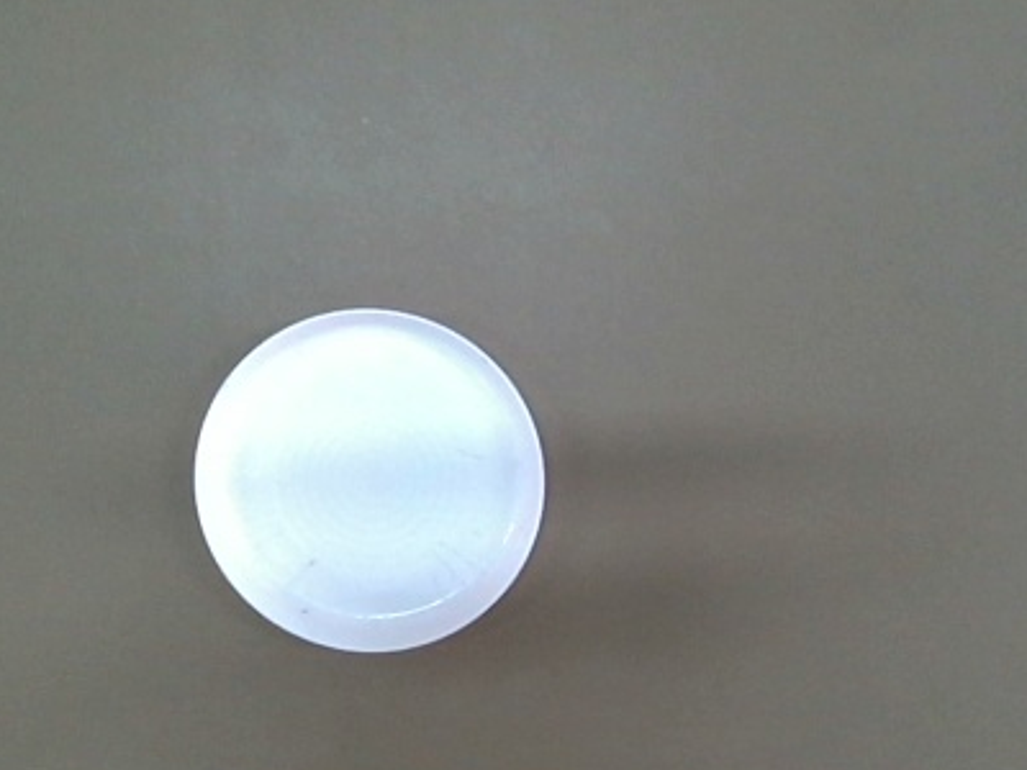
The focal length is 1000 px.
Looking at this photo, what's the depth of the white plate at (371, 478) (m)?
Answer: 0.538 meters
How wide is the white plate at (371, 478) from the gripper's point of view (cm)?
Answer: 18.5 centimeters
